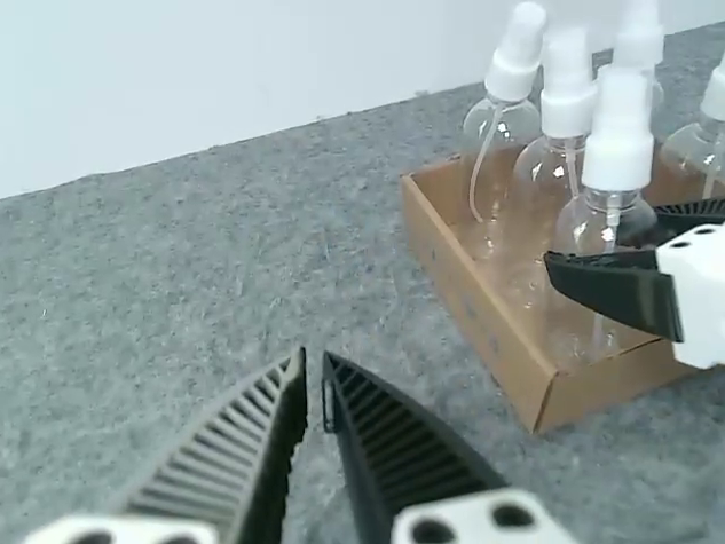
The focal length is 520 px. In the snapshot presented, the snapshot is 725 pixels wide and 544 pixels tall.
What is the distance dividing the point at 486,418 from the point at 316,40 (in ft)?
1.322

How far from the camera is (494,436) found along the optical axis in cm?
26.2

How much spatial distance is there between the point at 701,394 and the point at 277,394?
24.5 centimetres

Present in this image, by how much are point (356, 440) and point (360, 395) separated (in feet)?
0.052

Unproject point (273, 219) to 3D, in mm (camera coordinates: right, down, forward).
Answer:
(-73, -43, 422)

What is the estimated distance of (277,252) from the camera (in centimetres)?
39.1

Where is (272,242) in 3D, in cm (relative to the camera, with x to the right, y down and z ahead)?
(-7.0, -2.3, 40.1)

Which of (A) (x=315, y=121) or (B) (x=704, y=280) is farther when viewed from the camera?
(A) (x=315, y=121)

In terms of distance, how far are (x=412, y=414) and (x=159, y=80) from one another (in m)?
0.491

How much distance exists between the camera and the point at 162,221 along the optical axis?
44.0cm

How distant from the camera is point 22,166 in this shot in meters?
0.514

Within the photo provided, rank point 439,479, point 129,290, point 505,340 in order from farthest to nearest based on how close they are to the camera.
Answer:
point 129,290
point 505,340
point 439,479

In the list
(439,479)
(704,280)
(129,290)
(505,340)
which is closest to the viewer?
(439,479)

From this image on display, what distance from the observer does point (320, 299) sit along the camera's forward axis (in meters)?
0.351

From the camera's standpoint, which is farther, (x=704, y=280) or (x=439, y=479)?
(x=704, y=280)

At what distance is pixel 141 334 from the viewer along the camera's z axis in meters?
0.346

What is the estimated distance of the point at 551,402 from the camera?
0.775ft

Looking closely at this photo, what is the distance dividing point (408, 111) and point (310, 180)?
13.8cm

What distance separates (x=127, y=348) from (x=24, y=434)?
0.239ft

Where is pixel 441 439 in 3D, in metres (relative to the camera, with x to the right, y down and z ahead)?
(0.014, 0.030, 0.094)

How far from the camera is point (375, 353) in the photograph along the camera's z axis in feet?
1.009

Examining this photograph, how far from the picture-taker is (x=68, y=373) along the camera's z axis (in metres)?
0.327

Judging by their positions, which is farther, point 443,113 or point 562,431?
point 443,113
